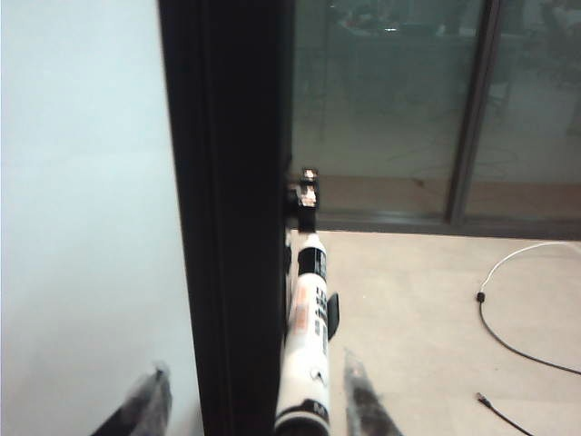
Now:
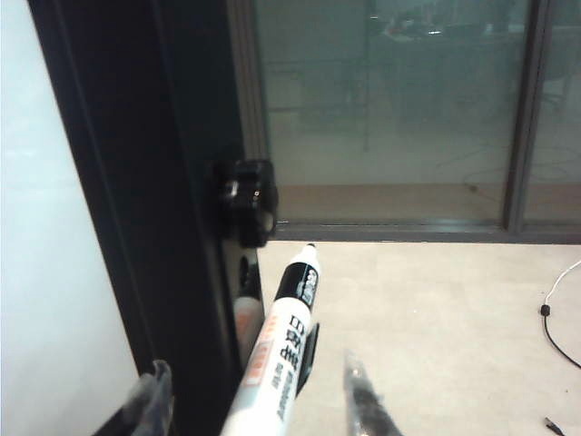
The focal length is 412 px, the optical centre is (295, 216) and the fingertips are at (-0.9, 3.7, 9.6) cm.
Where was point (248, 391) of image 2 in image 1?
[299, 337]
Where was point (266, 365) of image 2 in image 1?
[307, 321]
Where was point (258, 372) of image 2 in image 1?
[303, 325]
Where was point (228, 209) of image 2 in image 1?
[295, 206]
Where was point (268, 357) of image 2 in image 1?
[307, 315]
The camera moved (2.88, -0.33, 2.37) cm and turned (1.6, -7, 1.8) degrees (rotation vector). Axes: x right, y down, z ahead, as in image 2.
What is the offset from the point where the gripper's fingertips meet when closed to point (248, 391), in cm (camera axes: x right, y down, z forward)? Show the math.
Same point in image 1: (299, 337)
Lens distortion: small
Without the rotation = (299, 337) rotated by (-1.6, 7, -1.8) degrees = (354, 350)
Parallax in x = 354 - 248 = 106 px
Pixels from centre = 354 - 295 = 59 px
Depth = (focal length * move right - pixels from centre * move ahead) / parallax = (412 * 2.88 - 59 * 2.37) / 106 = (1186.56 - 139.83) / 106 = 1046.73 / 106 = 9.9 cm
Right of the camera = (x - centre x) * depth / focal length = (248 - 295) * 9.9 / 412 = -1.1 cm
Down from the camera = (y - centre y) * depth / focal length = (391 - 216) * 9.9 / 412 = 4.2 cm
From the fingertips = (right, down, depth) - fingertips = (-1.1, 4.2, 9.9) - (-0.9, 3.7, 9.6) = (-0.2, 0.5, 0.3) cm
Is that point where the fingertips would close? yes
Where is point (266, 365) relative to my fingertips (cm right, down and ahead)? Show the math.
Same point in image 1: (307, 321)
Lens distortion: small
Without the rotation = (307, 321) rotated by (-1.6, 7, -1.8) degrees = (362, 333)
Parallax in x = 362 - 266 = 96 px
Pixels from centre = 362 - 295 = 67 px
Depth = (focal length * move right - pixels from centre * move ahead) / parallax = (412 * 2.88 - 67 * 2.37) / 96 = (1186.56 - 158.79) / 96 = 1027.77 / 96 = 10.7 cm
Right of the camera = (x - centre x) * depth / focal length = (266 - 295) * 10.7 / 412 = -0.8 cm
Down from the camera = (y - centre y) * depth / focal length = (365 - 216) * 10.7 / 412 = 3.9 cm
From the fingertips = (right, down, depth) - fingertips = (-0.8, 3.9, 10.7) - (-0.9, 3.7, 9.6) = (0.1, 0.2, 1.1) cm
Is that point where the fingertips would close? maybe
